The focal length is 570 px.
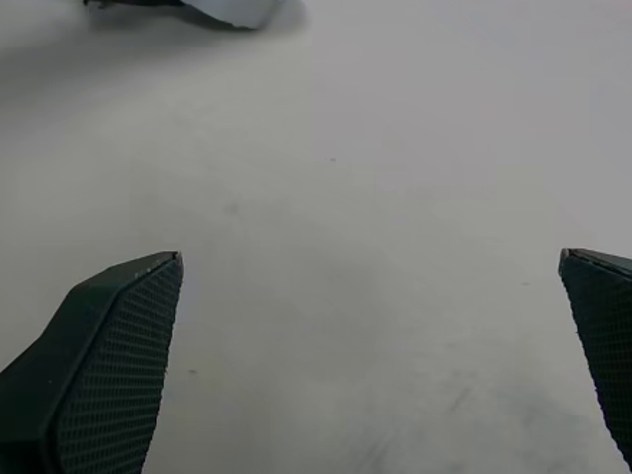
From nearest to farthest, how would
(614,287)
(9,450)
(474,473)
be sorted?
(9,450), (614,287), (474,473)

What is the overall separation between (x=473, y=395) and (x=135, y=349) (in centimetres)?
12.2

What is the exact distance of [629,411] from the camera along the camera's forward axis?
0.082m

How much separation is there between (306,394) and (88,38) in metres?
0.218

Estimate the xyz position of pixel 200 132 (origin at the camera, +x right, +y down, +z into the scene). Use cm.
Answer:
(-5.2, -4.7, 25.0)

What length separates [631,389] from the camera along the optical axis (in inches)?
3.23

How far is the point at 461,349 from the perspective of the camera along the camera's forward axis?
0.182 m

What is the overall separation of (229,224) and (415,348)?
82 millimetres

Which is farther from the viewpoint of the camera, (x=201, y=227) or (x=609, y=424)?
(x=201, y=227)

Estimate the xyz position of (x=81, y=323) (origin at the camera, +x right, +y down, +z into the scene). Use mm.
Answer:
(-30, 11, 71)

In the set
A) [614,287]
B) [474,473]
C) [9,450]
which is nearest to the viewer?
[9,450]

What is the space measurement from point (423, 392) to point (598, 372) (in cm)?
8.7

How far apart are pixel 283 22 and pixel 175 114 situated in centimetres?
10.1

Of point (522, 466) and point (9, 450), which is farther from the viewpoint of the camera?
point (522, 466)

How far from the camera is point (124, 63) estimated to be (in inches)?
10.73

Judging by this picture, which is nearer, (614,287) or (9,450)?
(9,450)

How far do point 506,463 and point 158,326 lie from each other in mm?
115

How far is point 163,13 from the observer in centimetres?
30.3

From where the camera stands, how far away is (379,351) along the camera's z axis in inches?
7.12

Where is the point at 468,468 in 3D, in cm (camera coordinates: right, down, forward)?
(4.2, 6.4, 16.0)

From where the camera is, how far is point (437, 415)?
170 millimetres

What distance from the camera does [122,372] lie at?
0.075 metres

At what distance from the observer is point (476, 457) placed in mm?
162
